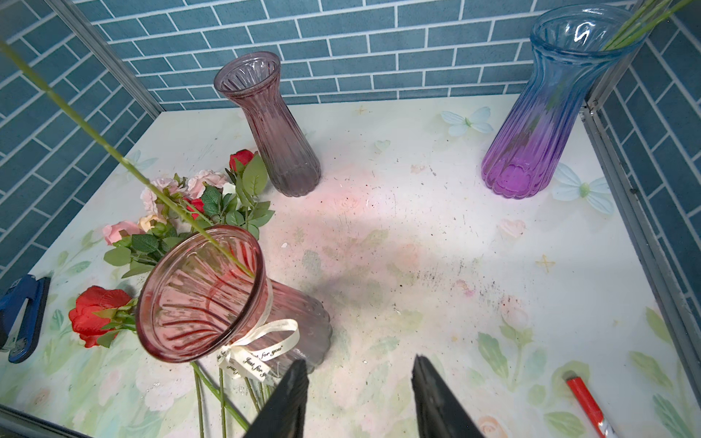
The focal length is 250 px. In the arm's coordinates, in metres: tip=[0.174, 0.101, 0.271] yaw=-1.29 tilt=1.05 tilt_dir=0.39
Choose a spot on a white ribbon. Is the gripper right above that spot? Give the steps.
White ribbon: pixel (239, 361)
Spot straight below the gripper: (392, 390)
Gap right in the picture ≈ -0.111 m
Gap up in the picture ≈ 0.015 m
Picture right, in the arm's axes = (cos(yaw), sin(yaw)) = (cos(-1.29), sin(-1.29)) = (0.277, -0.961)
Picture up, in the arm's axes = (-sin(yaw), cos(yaw)) = (0.961, 0.277)
Move = gap right · picture right + gap up · picture up = -0.111 · (0.277, -0.961) + 0.015 · (0.961, 0.277) = (-0.016, 0.111) m
New position = tip + move = (0.174, 0.101) + (-0.016, 0.111) = (0.158, 0.212) m
Length of the move = √((-0.016)² + 0.111²) = 0.112 m
Lined up (within 0.02 m)? 0.112 ≥ 0.02, so no
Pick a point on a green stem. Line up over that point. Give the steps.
Green stem: pixel (232, 409)
Spot straight below the gripper: (392, 390)
Gap right in the picture ≈ -0.215 m
Gap up in the picture ≈ -0.019 m
Picture right, in the arm's axes = (cos(yaw), sin(yaw)) = (cos(-1.29), sin(-1.29)) = (0.277, -0.961)
Picture up, in the arm's axes = (-sin(yaw), cos(yaw)) = (0.961, 0.277)
Move = gap right · picture right + gap up · picture up = -0.215 · (0.277, -0.961) + (-0.019) · (0.961, 0.277) = (-0.078, 0.201) m
New position = tip + move = (0.174, 0.101) + (-0.078, 0.201) = (0.096, 0.302) m
Length of the move = √((-0.078)² + 0.201²) = 0.216 m
Already lined up (within 0.02 m)? 0.216 ≥ 0.02, so no
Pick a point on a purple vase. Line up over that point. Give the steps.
Purple vase: pixel (573, 31)
Spot straight below the gripper: (392, 390)
Gap right in the picture ≈ 0.252 m
Gap up in the picture ≈ 0.333 m
Picture right, in the arm's axes = (cos(yaw), sin(yaw)) = (cos(-1.29), sin(-1.29)) = (0.277, -0.961)
Picture up, in the arm's axes = (-sin(yaw), cos(yaw)) = (0.961, 0.277)
Move = gap right · picture right + gap up · picture up = 0.252 · (0.277, -0.961) + 0.333 · (0.961, 0.277) = (0.390, -0.150) m
New position = tip + move = (0.174, 0.101) + (0.390, -0.150) = (0.564, -0.049) m
Length of the move = √(0.390² + (-0.150)²) = 0.418 m
Already lined up (within 0.02 m)? 0.418 ≥ 0.02, so no
